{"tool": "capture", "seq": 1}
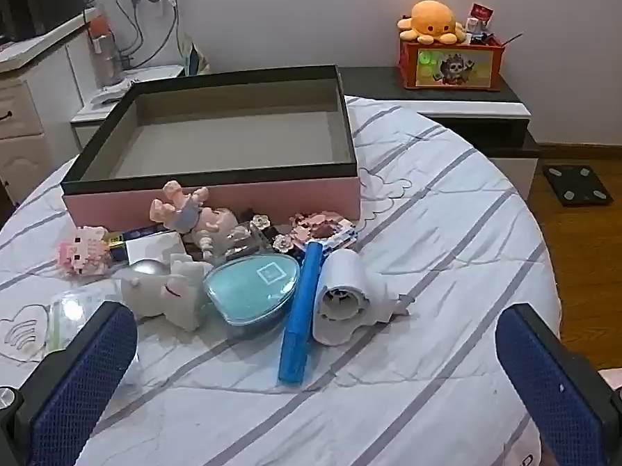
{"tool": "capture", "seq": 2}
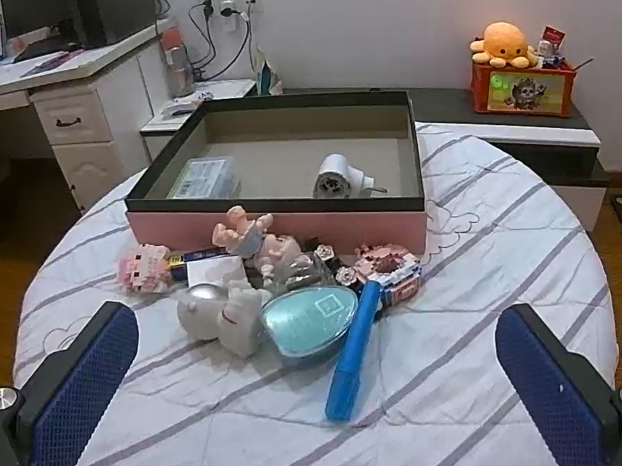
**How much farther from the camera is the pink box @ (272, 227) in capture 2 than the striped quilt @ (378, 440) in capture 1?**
150mm

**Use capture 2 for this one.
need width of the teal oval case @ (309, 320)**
approx. 64mm

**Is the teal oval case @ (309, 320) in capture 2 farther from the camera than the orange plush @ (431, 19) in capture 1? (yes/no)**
no

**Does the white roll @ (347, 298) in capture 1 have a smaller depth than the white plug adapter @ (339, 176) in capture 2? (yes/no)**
yes

